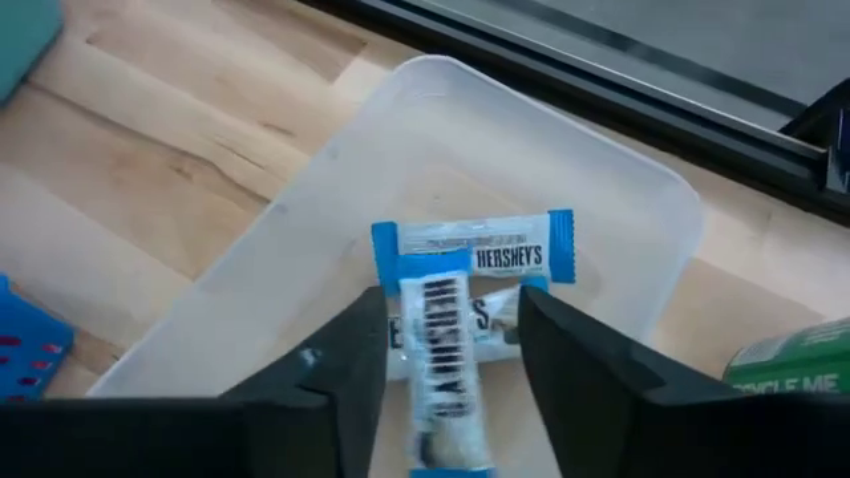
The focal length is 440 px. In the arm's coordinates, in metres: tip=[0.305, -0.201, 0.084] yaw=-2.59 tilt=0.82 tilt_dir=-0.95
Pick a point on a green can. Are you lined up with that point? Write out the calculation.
Green can: pixel (797, 361)
Where the gripper would land if it went straight down: (460, 356)
Gap right in the image ~ 0.110 m
Gap up in the image ~ -0.006 m
Image right, in the arm's axes = (cos(yaw), sin(yaw)) = (cos(-2.59), sin(-2.59)) = (-0.852, -0.524)
Image up, in the arm's axes = (-sin(yaw), cos(yaw)) = (0.524, -0.852)
Move = gap right * image right + gap up * image up = 0.110 * (-0.852, -0.524) + (-0.006) * (0.524, -0.852) = (-0.097, -0.053) m
Goal = tip + move = (0.305, -0.201) + (-0.097, -0.053) = (0.208, -0.254) m
Distance to move = sqrt((-0.097)**2 + (-0.053)**2) = 0.111 m
Lined up (within 0.02 m)? 0.111 >= 0.02, so no
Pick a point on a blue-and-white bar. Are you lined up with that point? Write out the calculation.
Blue-and-white bar: pixel (442, 359)
Where the gripper would land if it went straight down: (460, 356)
Gap right in the image ~ -0.007 m
Gap up in the image ~ 0.000 m
Image right, in the arm's axes = (cos(yaw), sin(yaw)) = (cos(-2.59), sin(-2.59)) = (-0.852, -0.524)
Image up, in the arm's axes = (-sin(yaw), cos(yaw)) = (0.524, -0.852)
Move = gap right * image right + gap up * image up = -0.007 * (-0.852, -0.524) + 0.000 * (0.524, -0.852) = (0.006, 0.004) m
Goal = tip + move = (0.305, -0.201) + (0.006, 0.004) = (0.311, -0.197) m
Distance to move = sqrt(0.006**2 + 0.004**2) = 0.007 m
Lined up (within 0.02 m)? 0.007 < 0.02, so yes
